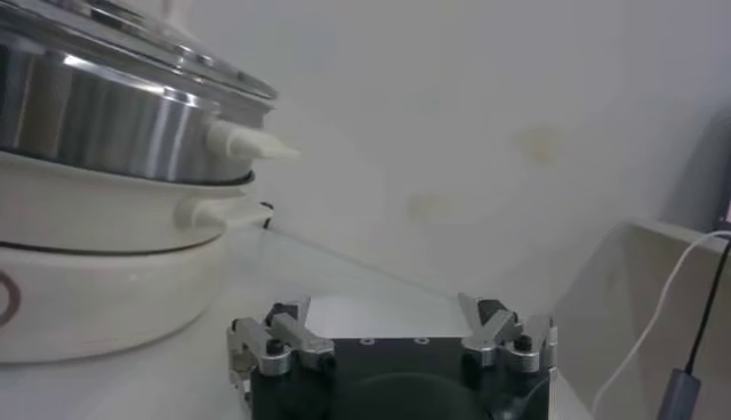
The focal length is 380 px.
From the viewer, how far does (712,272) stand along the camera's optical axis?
455 mm

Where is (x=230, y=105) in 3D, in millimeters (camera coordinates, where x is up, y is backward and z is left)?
(81, -281, 104)

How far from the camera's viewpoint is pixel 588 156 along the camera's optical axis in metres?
0.636

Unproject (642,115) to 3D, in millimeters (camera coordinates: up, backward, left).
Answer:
(163, -622, -452)

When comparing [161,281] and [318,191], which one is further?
[318,191]

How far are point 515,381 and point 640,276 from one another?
0.666 metres

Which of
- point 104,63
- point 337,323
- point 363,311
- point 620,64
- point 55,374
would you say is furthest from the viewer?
point 620,64

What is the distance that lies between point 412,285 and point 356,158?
24.6 centimetres

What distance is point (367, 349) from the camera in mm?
160

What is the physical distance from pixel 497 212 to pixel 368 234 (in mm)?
230

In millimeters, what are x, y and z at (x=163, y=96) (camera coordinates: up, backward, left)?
(74, -237, 130)

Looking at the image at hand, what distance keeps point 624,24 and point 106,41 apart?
711 mm

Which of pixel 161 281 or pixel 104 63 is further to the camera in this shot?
pixel 161 281

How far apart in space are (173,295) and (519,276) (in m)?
0.568

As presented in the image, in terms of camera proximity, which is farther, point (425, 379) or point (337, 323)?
point (337, 323)

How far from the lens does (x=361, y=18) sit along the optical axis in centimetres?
62.8

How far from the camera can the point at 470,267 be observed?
0.681m

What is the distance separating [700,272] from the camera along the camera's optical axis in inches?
20.24

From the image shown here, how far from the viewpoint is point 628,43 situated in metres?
0.606

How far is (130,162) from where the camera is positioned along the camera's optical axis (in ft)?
0.777

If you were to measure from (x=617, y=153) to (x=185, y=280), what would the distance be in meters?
0.672

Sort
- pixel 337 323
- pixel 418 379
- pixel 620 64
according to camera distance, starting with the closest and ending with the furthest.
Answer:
pixel 418 379
pixel 337 323
pixel 620 64

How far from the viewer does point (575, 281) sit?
0.671 meters
